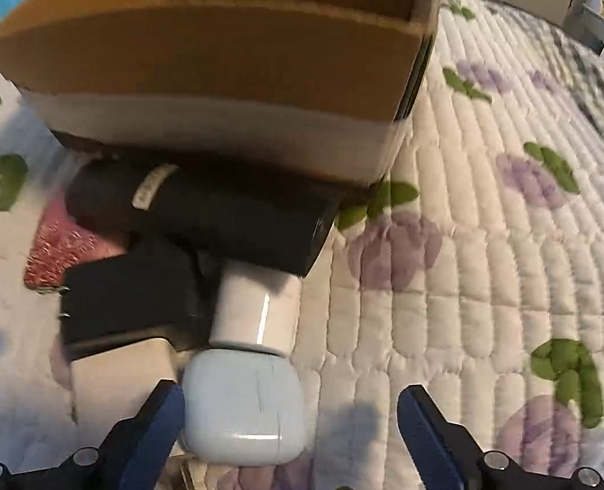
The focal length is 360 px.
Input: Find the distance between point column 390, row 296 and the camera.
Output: About 15.0 cm.
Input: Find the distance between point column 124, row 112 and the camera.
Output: About 14.9 cm.
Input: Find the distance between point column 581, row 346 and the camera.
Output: About 11.4 cm.
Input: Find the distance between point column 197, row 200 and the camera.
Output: About 14.3 cm.
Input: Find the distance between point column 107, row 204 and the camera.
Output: About 15.4 cm.
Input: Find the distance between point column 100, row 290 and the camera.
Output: About 13.1 cm.
